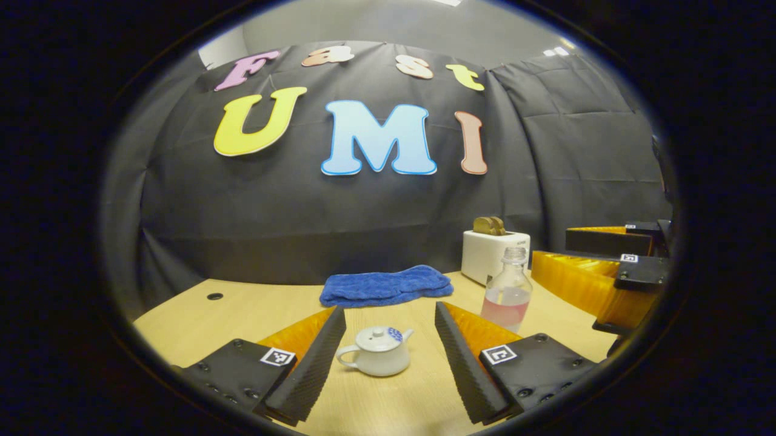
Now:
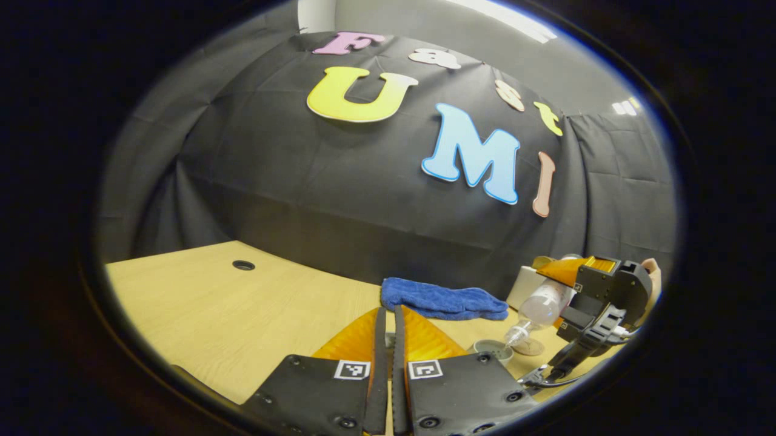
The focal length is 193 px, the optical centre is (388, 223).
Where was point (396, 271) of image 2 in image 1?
[338, 268]
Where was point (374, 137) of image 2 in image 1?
[276, 158]
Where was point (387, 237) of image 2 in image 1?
[314, 243]
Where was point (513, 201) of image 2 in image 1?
[431, 170]
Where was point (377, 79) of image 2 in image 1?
[269, 100]
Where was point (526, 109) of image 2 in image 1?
[436, 74]
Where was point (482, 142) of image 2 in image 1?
[382, 123]
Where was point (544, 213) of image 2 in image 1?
[480, 170]
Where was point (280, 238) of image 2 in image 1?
[236, 267]
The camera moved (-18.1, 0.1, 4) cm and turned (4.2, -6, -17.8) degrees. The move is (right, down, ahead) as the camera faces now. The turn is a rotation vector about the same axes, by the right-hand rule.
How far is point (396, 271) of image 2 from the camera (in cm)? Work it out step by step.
Same point in image 1: (338, 268)
Lens distortion: too large to triangulate
Estimated depth ≈ 54.8 cm
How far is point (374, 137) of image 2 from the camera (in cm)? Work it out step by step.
Same point in image 1: (276, 158)
Lens distortion: too large to triangulate
Estimated depth ≈ 51.9 cm
